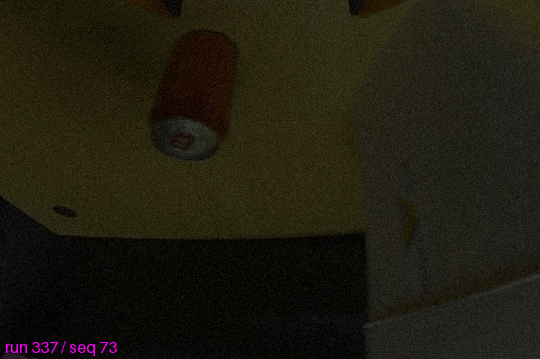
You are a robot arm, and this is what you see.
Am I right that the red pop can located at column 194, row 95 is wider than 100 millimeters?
No.
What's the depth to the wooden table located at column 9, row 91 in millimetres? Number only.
357
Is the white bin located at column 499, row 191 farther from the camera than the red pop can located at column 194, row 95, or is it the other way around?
red pop can
